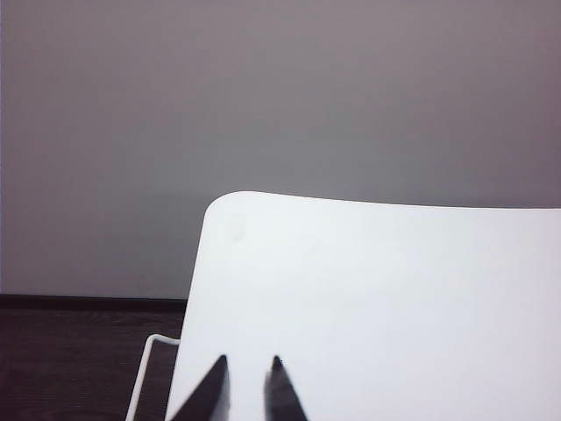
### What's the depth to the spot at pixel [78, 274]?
about 108 centimetres

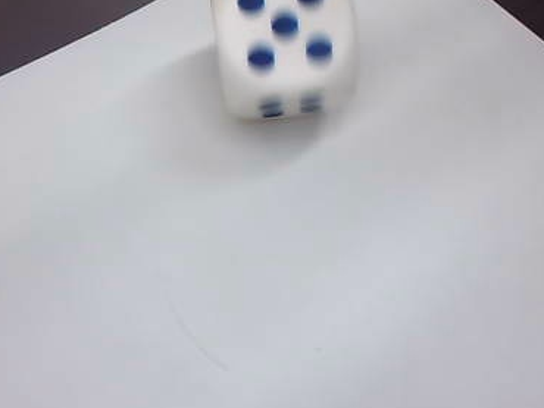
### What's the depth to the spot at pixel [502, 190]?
about 45 centimetres

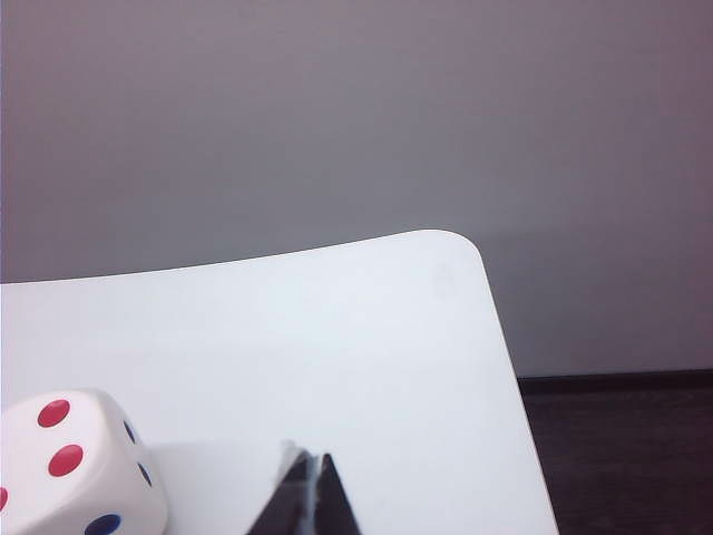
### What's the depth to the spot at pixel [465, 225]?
about 84 centimetres

